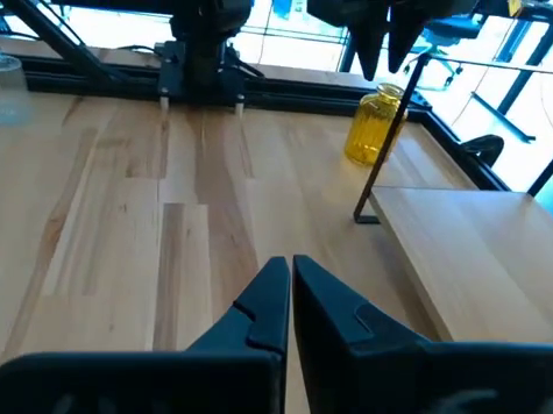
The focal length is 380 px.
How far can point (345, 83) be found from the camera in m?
0.69

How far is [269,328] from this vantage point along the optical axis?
0.06 m

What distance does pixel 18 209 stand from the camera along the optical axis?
33.5 centimetres

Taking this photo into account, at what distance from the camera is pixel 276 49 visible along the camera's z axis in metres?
3.28

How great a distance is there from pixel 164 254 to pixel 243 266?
2.82 inches

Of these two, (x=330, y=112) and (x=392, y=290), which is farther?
(x=330, y=112)

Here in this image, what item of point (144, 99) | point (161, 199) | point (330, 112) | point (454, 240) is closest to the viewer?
point (454, 240)

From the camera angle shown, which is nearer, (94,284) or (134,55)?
(94,284)

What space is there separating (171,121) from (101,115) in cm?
9.0

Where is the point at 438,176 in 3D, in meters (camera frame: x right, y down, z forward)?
(0.219, -0.042, 0.526)

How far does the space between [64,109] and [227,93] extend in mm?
219

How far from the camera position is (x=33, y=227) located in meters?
0.32

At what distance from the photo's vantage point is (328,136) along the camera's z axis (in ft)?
1.81

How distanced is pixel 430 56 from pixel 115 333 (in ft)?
1.07

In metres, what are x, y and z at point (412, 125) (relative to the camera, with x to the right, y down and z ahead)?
(0.223, -0.135, 0.636)

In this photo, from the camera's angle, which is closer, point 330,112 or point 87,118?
point 87,118

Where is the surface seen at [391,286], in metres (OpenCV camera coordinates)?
(0.106, 0.074, 0.356)

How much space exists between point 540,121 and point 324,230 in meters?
3.48

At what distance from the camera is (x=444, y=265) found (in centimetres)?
32.6

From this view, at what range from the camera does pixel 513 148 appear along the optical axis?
270.8 centimetres

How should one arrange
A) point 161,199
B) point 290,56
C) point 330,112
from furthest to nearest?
point 290,56 > point 330,112 > point 161,199

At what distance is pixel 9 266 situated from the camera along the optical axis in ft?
0.95

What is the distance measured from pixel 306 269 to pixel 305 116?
20.38 inches
